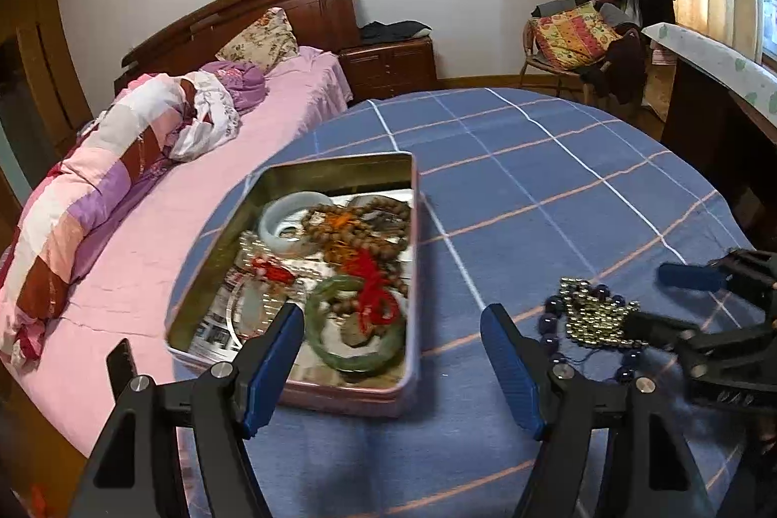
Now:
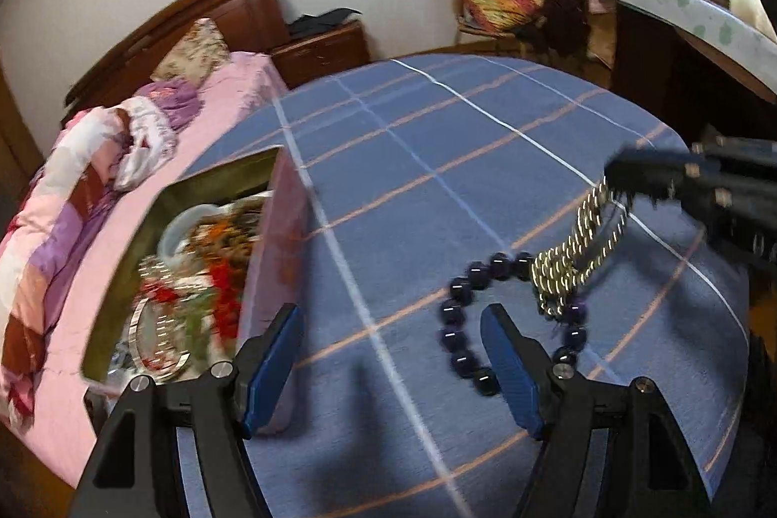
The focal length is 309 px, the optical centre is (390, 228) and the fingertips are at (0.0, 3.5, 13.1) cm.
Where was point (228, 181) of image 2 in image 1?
[335, 174]
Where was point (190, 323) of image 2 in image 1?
[310, 305]
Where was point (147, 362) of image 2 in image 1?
[243, 338]
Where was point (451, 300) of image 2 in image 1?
[549, 313]
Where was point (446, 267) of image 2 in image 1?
[550, 285]
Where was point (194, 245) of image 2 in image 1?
[309, 230]
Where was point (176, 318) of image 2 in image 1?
[284, 298]
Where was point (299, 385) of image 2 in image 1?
[426, 374]
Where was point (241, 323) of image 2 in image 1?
[397, 312]
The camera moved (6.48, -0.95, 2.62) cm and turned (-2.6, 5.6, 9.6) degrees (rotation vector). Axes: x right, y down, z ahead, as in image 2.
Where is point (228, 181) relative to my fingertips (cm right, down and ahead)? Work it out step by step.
Same point in image 1: (335, 174)
Lens distortion: too large to triangulate
Estimated depth ≈ 24.4 cm
Right of the camera ≈ -14.3 cm
Down from the camera ≈ -4.1 cm
From the fingertips = (right, down, depth) - fingertips = (-14.3, -4.1, 24.4) - (0.0, 3.5, 13.1) = (-14.3, -7.6, 11.3) cm
If I closed now, would that point be between the fingertips? no
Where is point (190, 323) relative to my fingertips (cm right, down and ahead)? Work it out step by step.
Same point in image 1: (310, 305)
Lens distortion: too large to triangulate
Estimated depth ≈ 15.8 cm
Right of the camera ≈ -12.6 cm
Down from the camera ≈ 6.0 cm
From the fingertips = (right, down, depth) - fingertips = (-12.6, 6.0, 15.8) - (0.0, 3.5, 13.1) = (-12.6, 2.5, 2.7) cm
If I closed now, would that point be between the fingertips? no
